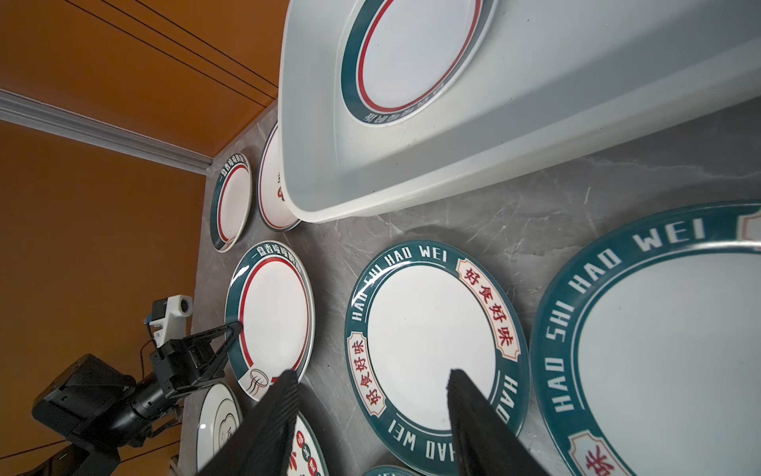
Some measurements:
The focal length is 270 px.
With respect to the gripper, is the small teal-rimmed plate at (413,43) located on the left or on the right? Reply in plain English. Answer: Pretty sure it's right.
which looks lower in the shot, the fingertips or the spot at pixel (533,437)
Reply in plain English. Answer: In the shot, the spot at pixel (533,437) appears lower than the fingertips.
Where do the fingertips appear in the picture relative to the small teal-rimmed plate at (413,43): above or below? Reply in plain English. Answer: The fingertips appear below the small teal-rimmed plate at (413,43) in the picture.
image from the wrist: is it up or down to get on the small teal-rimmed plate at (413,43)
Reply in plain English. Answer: Shift up, then it points at the small teal-rimmed plate at (413,43).
